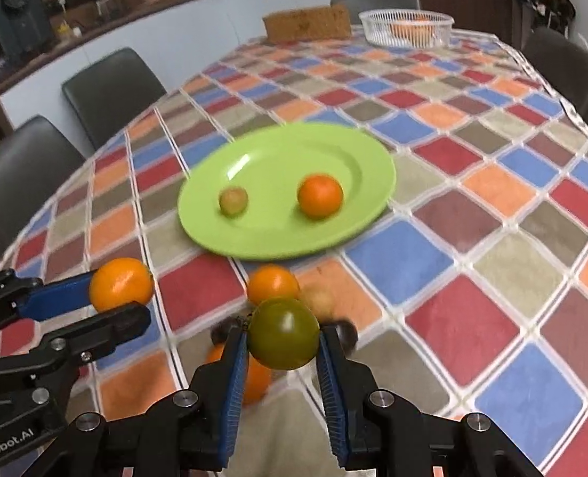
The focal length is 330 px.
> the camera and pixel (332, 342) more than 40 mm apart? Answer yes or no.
yes
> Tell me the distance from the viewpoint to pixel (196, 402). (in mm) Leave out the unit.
71
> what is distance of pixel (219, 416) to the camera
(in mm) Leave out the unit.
69
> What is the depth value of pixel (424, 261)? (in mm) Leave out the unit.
246
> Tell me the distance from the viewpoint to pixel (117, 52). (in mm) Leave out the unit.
966
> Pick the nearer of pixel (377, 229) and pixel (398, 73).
pixel (377, 229)
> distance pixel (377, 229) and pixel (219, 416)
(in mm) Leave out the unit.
233
